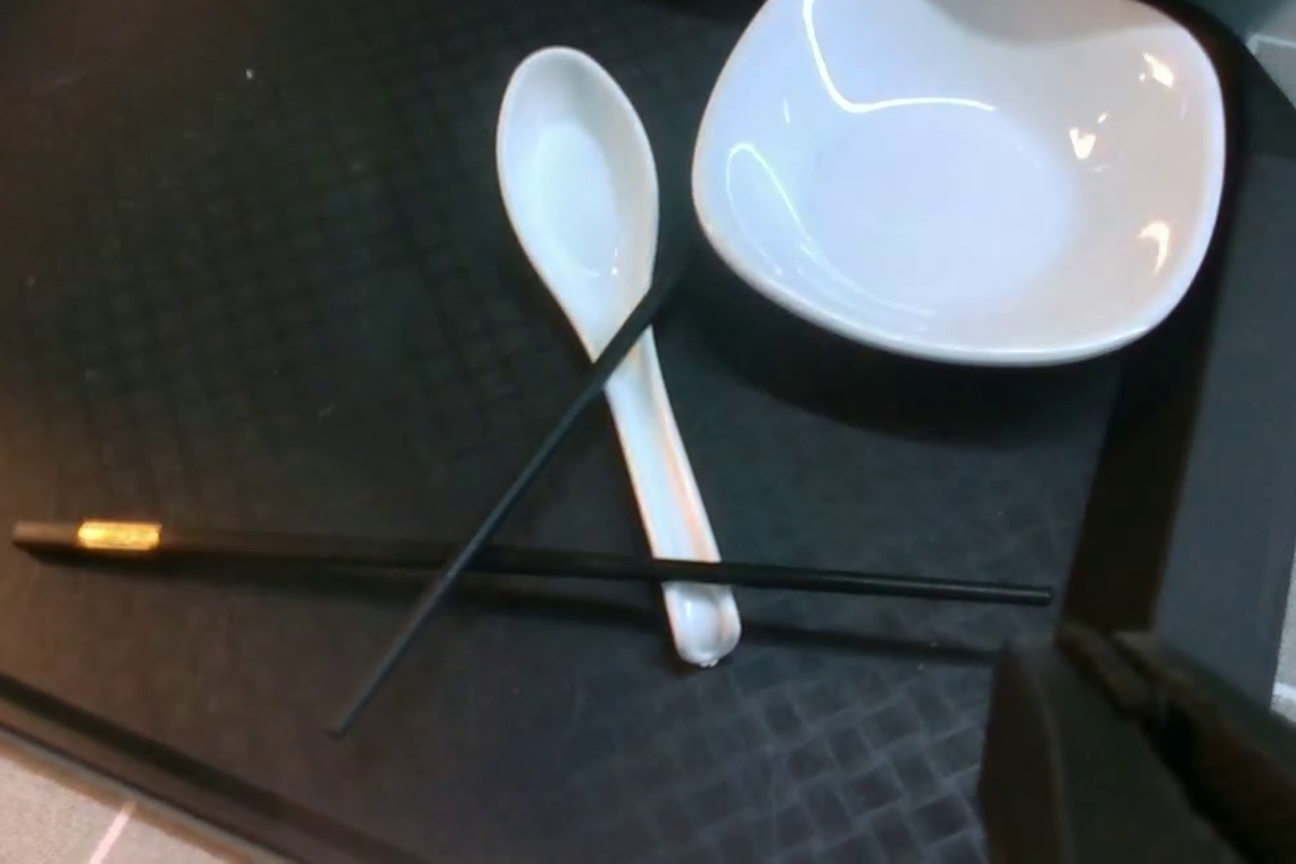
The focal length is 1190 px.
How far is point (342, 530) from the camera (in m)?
0.299
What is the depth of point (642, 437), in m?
0.300
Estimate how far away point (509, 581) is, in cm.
29.1
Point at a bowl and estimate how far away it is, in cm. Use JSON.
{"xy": [958, 151], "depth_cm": 34.0}
